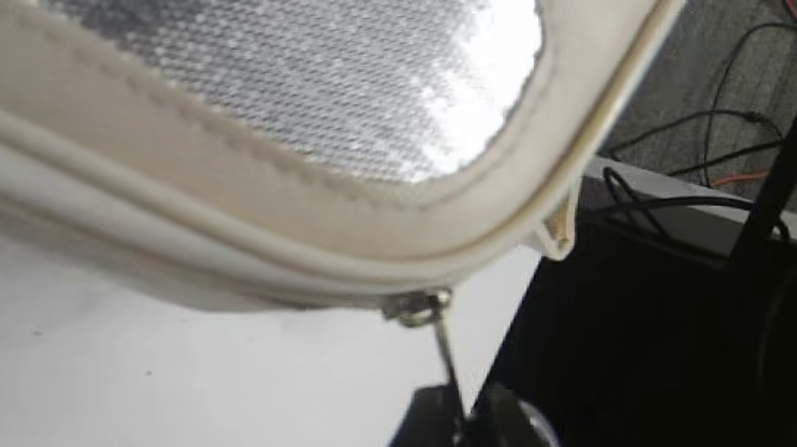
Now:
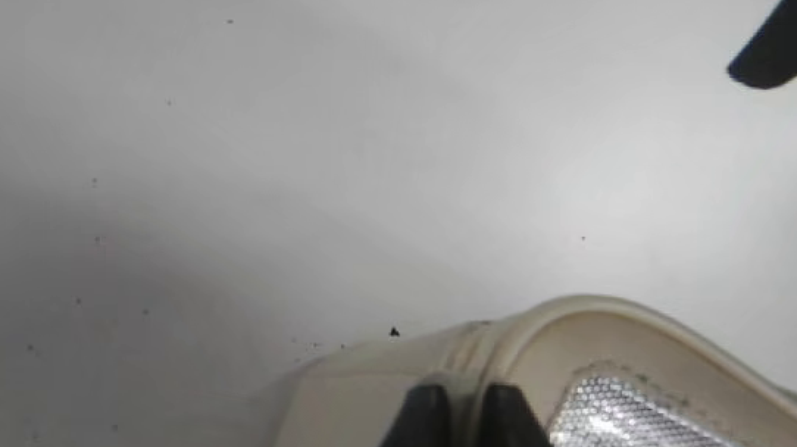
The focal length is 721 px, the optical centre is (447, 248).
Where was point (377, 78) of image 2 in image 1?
out of view
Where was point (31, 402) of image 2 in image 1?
out of view
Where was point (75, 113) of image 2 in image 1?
out of view
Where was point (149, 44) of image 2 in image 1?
out of view
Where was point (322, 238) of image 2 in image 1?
out of view
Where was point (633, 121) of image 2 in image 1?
out of view
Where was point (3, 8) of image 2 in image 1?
out of view
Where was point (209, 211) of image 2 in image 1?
out of view
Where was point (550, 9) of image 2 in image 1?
out of view
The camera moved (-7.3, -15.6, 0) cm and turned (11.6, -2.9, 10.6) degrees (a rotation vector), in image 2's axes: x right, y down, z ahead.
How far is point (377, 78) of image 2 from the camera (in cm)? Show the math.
In image 1: out of view, so can't triangulate
Estimated depth ≈ 28.0 cm
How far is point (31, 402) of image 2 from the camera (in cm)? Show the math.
In image 1: out of view, so can't triangulate
Estimated depth ≈ 21.6 cm
